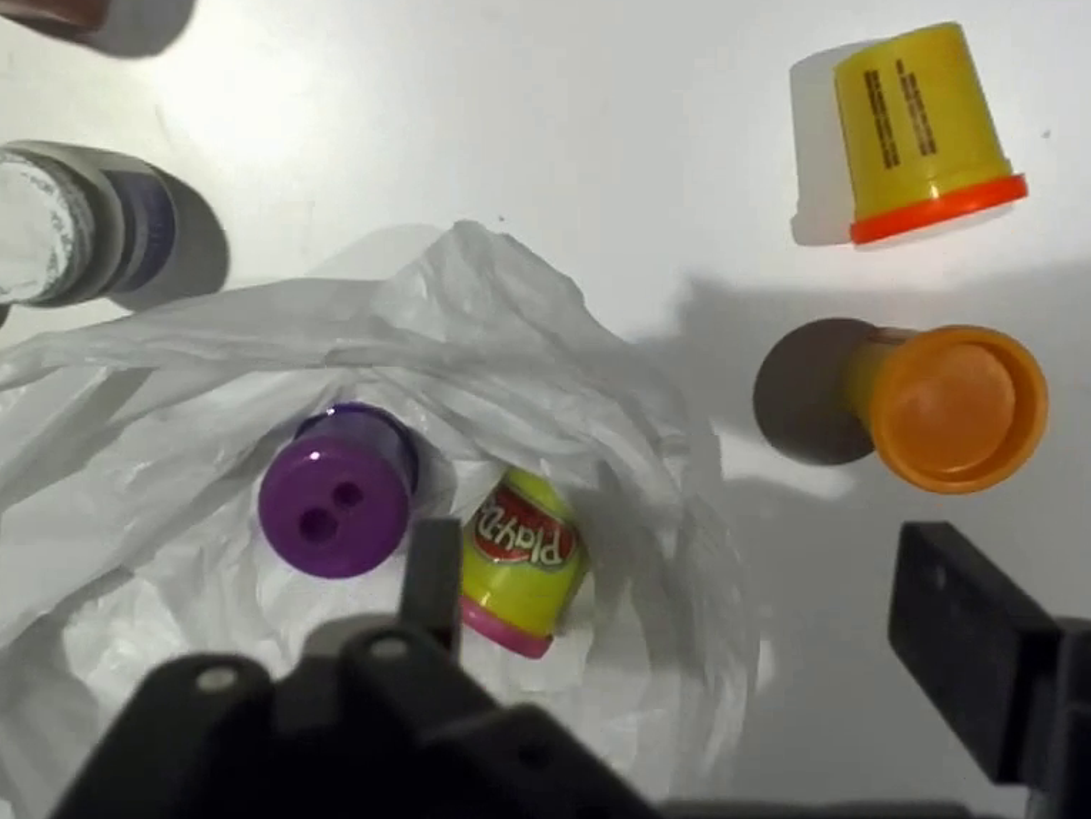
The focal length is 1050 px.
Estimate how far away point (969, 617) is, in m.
0.140
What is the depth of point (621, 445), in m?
0.323
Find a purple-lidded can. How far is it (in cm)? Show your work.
Location: (337, 485)
Opposite edges: (289, 564), (397, 420)
Span in pixels = sqrt((397 - 289)^2 + (564 - 420)^2) = 180 px
Real span: about 5.8 cm
Depth = focal length * real span / span in pixels = 1050 * 5.8 / 180 = 33.8 cm
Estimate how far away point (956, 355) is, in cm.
30.9
